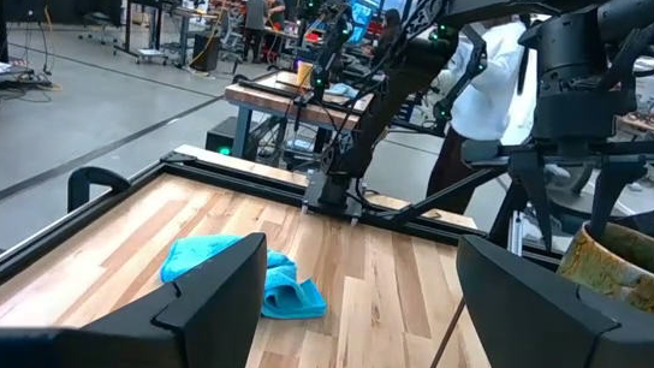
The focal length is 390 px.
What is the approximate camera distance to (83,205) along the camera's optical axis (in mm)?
631

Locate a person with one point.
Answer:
(494, 75)

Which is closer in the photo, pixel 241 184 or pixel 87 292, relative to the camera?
pixel 87 292

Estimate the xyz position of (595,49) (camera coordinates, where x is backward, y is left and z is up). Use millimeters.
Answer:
(-363, -256, 128)

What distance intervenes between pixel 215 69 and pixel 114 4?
1643 mm

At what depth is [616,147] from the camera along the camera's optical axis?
12.86 inches

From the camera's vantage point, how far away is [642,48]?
0.313 meters

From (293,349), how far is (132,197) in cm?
43.3

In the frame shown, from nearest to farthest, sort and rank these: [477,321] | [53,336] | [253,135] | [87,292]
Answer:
[53,336] → [477,321] → [87,292] → [253,135]

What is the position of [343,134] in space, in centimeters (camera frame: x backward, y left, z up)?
(-78.4, -3.3, 10.0)

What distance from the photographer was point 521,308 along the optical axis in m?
0.077

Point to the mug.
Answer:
[632,266]

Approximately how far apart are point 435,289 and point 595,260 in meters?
0.394

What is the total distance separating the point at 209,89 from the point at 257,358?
5034 mm

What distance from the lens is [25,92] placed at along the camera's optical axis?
3.586m

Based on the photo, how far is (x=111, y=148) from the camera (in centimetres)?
293.5

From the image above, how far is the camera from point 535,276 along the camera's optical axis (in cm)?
7.8

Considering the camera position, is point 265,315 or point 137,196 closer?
point 265,315

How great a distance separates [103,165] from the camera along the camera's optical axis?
2.655m
